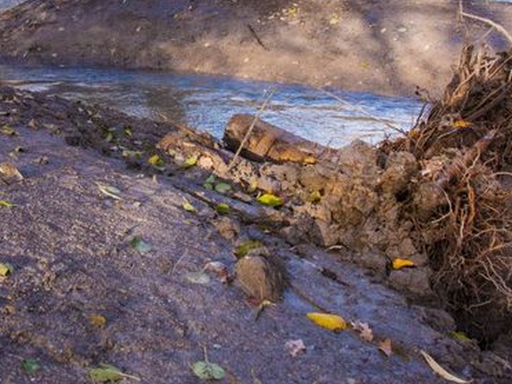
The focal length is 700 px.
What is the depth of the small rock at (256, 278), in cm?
298.0
